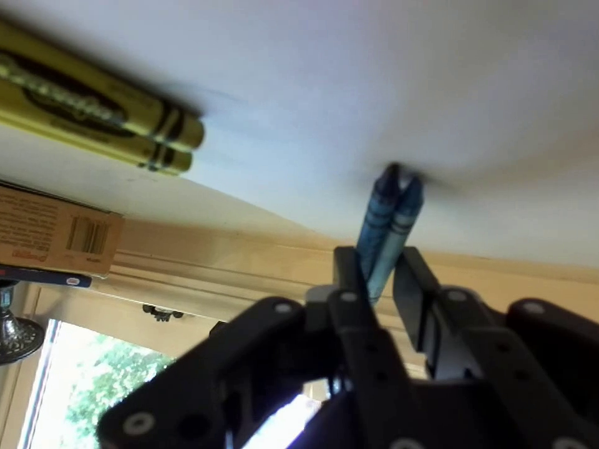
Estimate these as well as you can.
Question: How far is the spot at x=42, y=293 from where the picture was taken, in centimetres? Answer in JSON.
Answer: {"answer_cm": 59.9}

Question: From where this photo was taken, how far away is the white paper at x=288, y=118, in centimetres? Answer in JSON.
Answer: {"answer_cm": 10.2}

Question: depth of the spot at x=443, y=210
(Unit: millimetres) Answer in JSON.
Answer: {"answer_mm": 166}

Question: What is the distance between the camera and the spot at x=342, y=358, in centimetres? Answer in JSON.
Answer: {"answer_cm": 9.7}

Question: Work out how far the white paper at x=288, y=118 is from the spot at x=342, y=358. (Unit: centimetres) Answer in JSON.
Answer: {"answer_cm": 5.3}

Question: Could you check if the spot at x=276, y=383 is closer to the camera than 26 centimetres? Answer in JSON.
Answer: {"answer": true}

